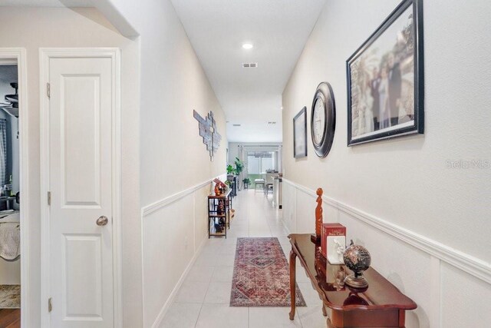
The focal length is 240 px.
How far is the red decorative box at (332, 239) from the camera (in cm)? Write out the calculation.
Edge pixels: (333, 222), (331, 261)
True size ≈ 23.7 cm
Size in pixels = √((333 − 331)² + (261 − 222)²) = 39 px
Depth = focal length × true size ÷ size in pixels = 240 × 23.7 ÷ 39 = 145.8 cm
